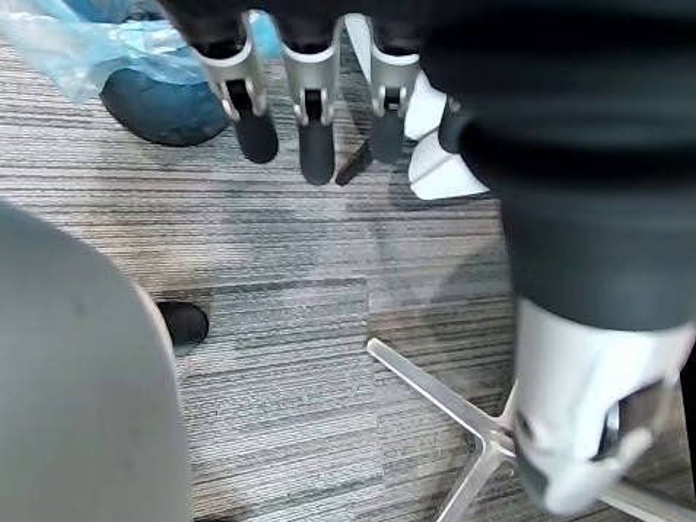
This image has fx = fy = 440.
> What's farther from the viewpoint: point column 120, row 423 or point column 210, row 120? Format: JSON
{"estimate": "point column 210, row 120"}
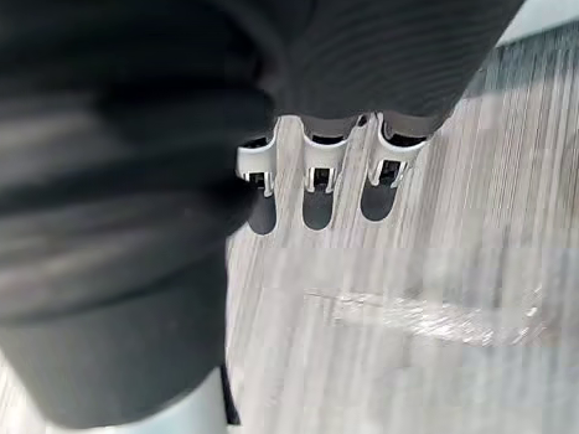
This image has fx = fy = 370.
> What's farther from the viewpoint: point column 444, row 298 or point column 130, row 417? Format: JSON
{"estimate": "point column 444, row 298"}
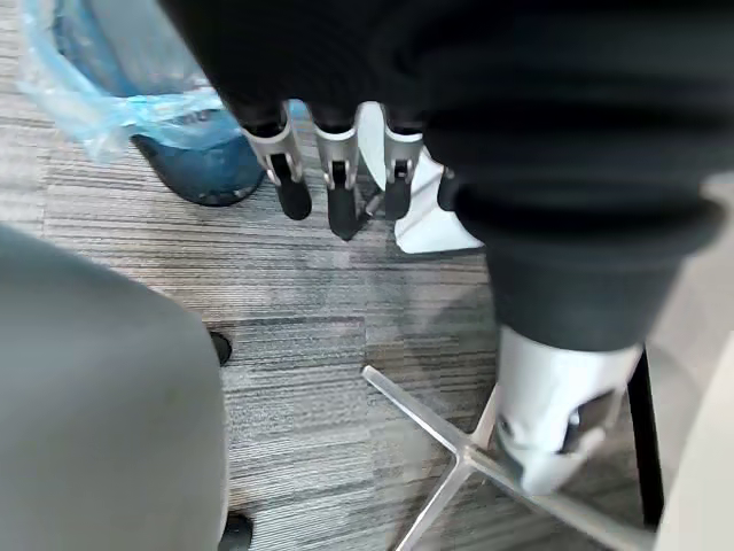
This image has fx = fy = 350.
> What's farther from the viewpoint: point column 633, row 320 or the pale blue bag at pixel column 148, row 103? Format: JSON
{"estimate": "pale blue bag at pixel column 148, row 103"}
